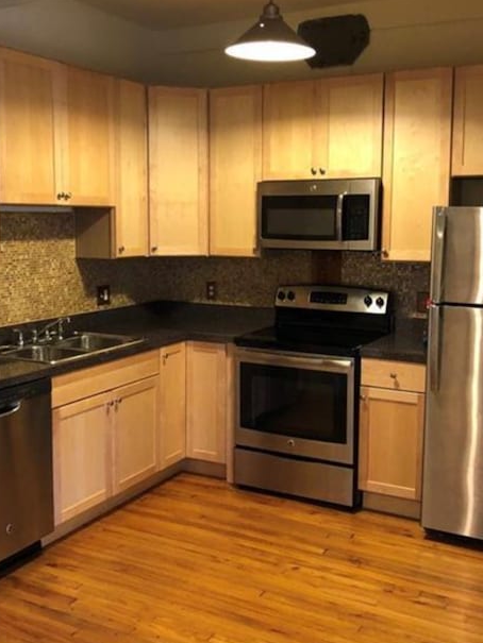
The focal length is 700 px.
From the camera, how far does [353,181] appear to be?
3.76 m

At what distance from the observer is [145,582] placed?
119 inches

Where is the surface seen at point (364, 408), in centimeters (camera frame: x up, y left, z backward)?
(-45, -63, -362)

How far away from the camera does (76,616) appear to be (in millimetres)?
2769

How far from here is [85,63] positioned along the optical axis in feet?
13.5

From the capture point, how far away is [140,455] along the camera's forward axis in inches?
151

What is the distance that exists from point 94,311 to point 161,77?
170 cm

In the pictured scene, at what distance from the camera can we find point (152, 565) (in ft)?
10.4

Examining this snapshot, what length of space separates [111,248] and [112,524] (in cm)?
147

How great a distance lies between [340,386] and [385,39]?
6.58 ft

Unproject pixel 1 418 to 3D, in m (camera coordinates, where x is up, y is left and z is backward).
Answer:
(-0.39, 0.97, -2.87)

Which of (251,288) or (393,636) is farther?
(251,288)

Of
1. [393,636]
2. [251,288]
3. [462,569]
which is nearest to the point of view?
[393,636]

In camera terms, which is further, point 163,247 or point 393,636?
point 163,247

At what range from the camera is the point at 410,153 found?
144 inches

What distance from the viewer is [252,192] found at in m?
4.08

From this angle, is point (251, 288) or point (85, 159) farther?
point (251, 288)

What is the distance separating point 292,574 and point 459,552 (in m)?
0.83

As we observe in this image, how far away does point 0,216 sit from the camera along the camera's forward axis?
358cm

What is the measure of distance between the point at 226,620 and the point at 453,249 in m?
1.84

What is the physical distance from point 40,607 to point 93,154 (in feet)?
7.19

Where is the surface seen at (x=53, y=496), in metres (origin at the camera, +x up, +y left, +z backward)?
(-0.80, 0.86, -3.24)

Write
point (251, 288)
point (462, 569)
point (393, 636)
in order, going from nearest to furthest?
point (393, 636) → point (462, 569) → point (251, 288)
